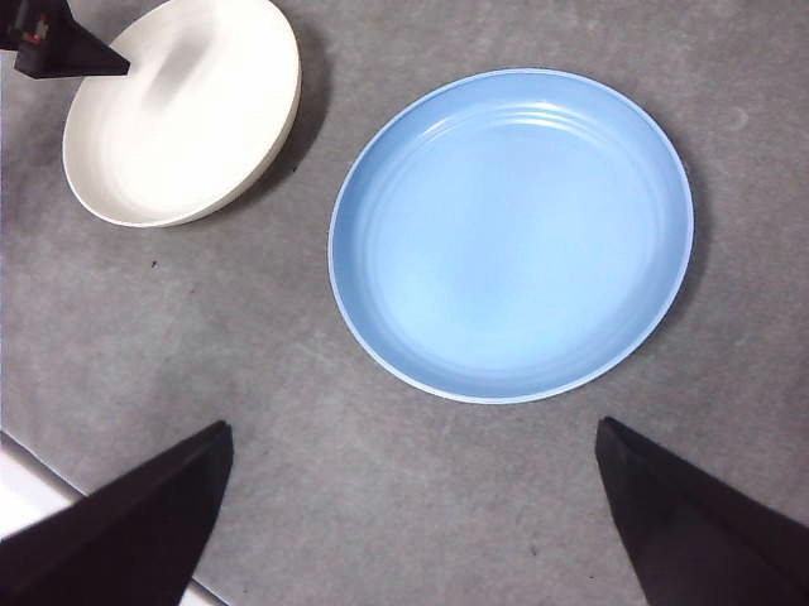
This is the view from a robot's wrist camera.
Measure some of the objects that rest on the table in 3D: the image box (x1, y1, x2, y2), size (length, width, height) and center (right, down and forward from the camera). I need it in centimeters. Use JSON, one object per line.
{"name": "blue plate", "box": [329, 69, 693, 403], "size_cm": [19.4, 19.1, 2.5], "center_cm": [5.5, -4.1, 32.7]}

